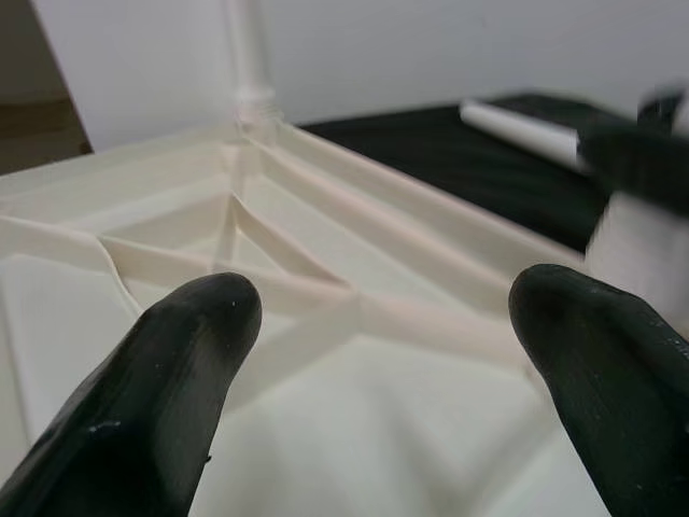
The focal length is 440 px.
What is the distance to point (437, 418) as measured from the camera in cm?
20.1

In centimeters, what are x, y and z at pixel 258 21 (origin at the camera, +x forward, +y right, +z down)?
(43.3, -8.5, -23.2)

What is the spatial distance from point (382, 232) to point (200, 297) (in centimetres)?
24.7

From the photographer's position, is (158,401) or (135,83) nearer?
(158,401)

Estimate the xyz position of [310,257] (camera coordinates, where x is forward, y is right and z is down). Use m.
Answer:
(0.311, -0.025, 0.002)

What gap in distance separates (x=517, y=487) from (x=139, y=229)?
31.8 cm

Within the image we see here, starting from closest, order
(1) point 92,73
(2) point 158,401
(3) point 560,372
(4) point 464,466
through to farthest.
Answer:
(2) point 158,401 < (3) point 560,372 < (4) point 464,466 < (1) point 92,73

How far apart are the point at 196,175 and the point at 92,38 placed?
16.4 cm

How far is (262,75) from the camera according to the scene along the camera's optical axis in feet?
1.46

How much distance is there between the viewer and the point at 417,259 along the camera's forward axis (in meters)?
0.30

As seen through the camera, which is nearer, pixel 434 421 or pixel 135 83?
pixel 434 421

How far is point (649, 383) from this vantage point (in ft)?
0.20

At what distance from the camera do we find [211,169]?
0.42 metres

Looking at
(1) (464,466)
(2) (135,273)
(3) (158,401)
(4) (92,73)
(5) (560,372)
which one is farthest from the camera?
(4) (92,73)

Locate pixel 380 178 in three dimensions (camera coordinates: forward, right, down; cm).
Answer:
(35.2, 2.8, -6.2)

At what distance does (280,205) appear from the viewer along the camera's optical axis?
1.205 ft

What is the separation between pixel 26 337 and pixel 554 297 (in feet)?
0.94

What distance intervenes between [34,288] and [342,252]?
0.21 meters

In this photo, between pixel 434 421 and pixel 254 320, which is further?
pixel 434 421

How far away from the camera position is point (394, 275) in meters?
0.29

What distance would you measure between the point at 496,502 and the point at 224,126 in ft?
1.33

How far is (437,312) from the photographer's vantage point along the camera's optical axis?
0.26 metres

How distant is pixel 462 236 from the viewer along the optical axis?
0.996 ft
